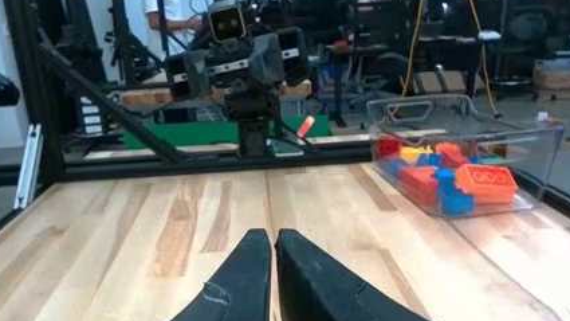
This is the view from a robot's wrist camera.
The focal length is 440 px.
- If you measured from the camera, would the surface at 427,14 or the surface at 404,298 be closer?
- The surface at 404,298
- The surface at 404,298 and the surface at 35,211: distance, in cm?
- 53.4 centimeters
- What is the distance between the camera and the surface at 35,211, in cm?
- 62.1 centimeters
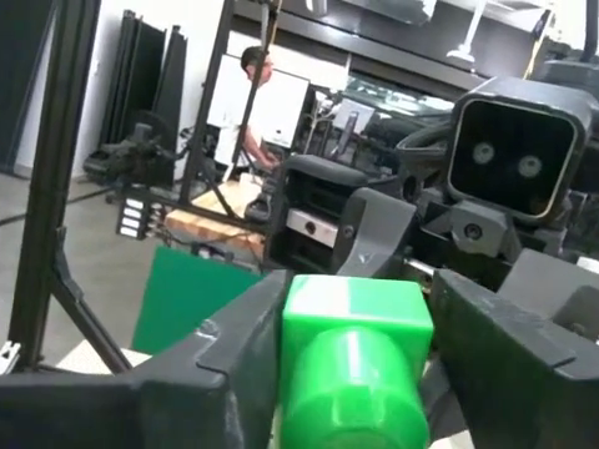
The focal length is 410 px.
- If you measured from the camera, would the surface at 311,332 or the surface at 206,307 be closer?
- The surface at 311,332
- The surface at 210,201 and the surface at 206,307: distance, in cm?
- 44.8 centimeters
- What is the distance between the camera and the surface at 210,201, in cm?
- 178.2 centimeters
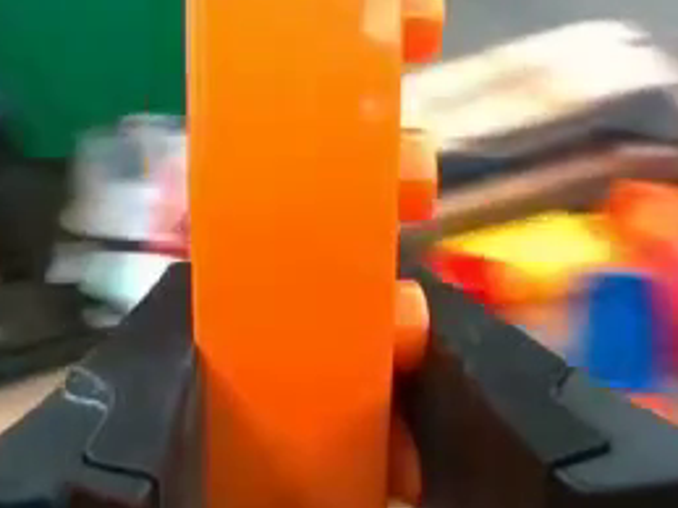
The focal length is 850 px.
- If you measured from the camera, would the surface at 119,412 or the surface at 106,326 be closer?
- The surface at 119,412
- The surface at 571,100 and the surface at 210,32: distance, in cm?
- 52.9 centimeters
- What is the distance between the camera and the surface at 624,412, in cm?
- 7.3 centimeters
